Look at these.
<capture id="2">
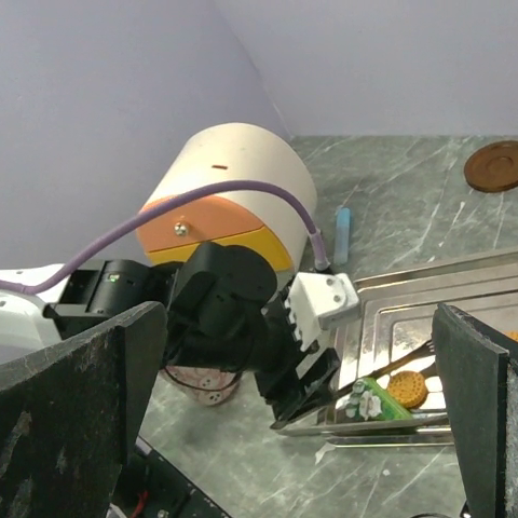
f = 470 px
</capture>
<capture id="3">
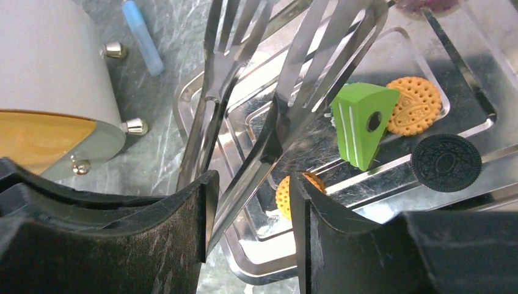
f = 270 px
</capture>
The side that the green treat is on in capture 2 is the right.
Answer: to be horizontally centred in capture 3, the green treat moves left.
